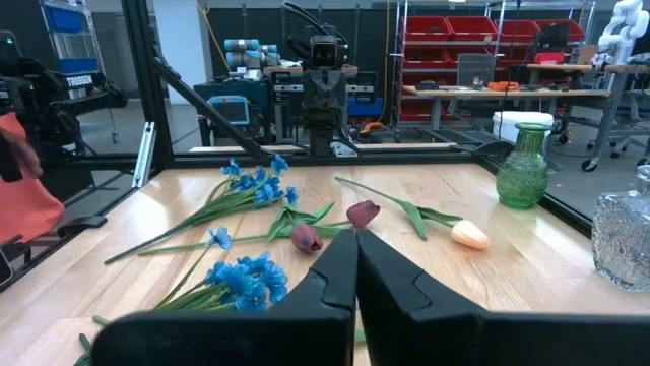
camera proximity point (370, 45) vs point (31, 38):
point (31, 38)
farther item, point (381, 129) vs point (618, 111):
point (618, 111)
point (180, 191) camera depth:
0.62 m
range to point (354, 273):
0.07 m
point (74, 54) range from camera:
3.62 m
